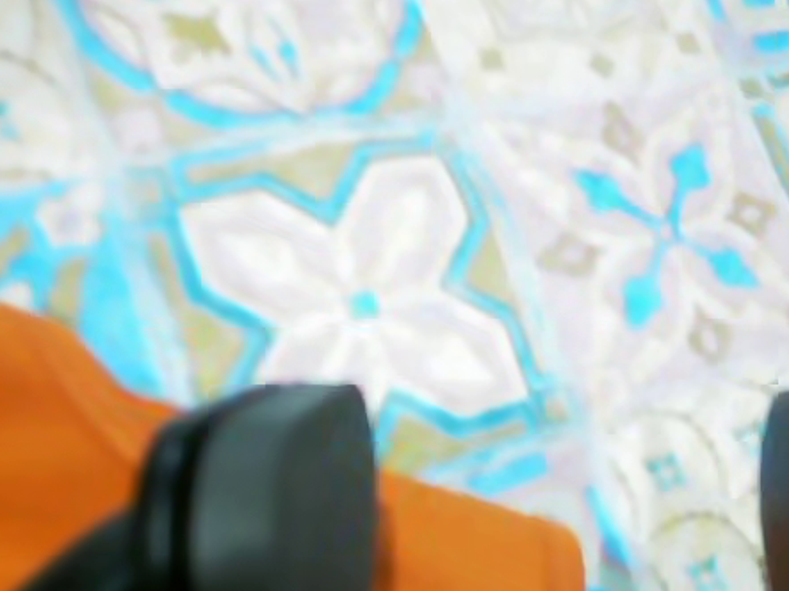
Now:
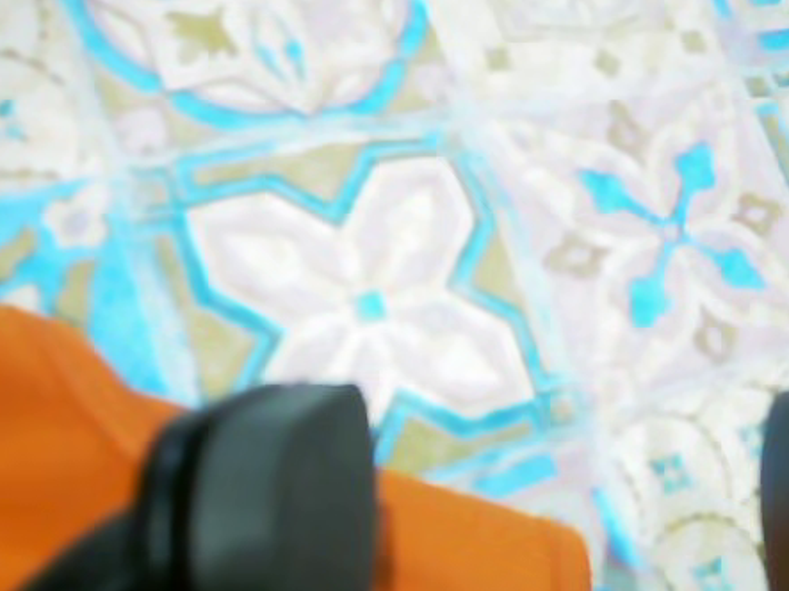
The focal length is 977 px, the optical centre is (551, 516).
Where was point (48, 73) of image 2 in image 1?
[42, 73]
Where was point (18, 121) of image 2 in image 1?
[12, 120]
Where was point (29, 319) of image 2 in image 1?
[21, 316]
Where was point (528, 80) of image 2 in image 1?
[522, 81]
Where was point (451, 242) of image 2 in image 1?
[445, 242]
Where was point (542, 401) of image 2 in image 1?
[535, 400]
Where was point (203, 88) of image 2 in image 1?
[198, 87]
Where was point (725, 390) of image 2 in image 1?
[720, 389]
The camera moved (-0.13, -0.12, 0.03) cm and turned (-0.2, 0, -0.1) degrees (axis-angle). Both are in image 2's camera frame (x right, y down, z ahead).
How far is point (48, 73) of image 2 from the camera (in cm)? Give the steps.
In image 1: (42, 73)
Lens distortion: small
Without the rotation = (42, 73) rotated by (0.2, 0, 0.1) degrees = (42, 68)
Parallax in x = 42 - 48 = -6 px, too small to triangulate
Depth by eye ~ 20.9 cm
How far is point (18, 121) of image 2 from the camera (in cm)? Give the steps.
In image 1: (12, 120)
Lens distortion: small
Without the rotation = (12, 120) rotated by (0.2, 0, 0.1) degrees = (12, 115)
Parallax in x = 12 - 18 = -6 px, too small to triangulate
Depth by eye ~ 20.5 cm
